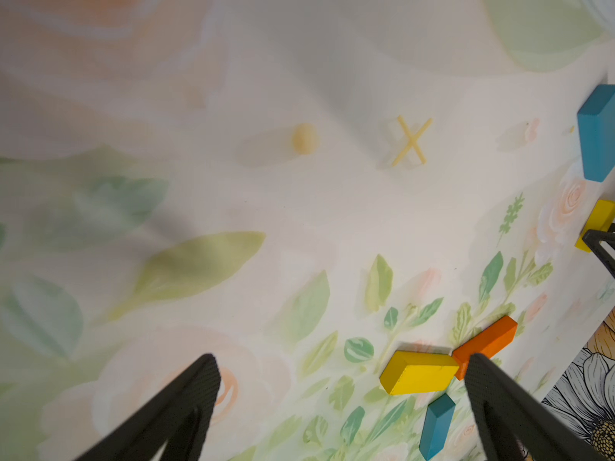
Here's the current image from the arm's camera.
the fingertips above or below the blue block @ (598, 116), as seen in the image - below
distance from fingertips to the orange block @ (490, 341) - 0.24 meters
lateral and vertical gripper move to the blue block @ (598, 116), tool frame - 0.20 meters right / 0.07 meters up
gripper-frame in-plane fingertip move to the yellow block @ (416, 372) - 0.06 meters right / 0.11 meters down
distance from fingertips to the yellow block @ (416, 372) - 0.15 meters
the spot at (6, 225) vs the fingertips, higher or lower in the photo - higher
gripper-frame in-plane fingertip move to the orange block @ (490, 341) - 0.15 meters right / 0.14 meters down
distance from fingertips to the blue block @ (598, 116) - 0.26 meters
